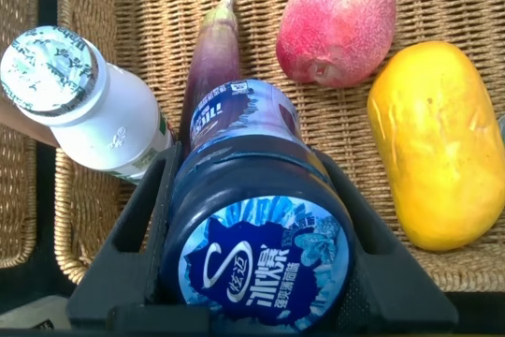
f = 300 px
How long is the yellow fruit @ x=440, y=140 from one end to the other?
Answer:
About 12 cm, I think.
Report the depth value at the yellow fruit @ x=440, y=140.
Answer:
16 cm.
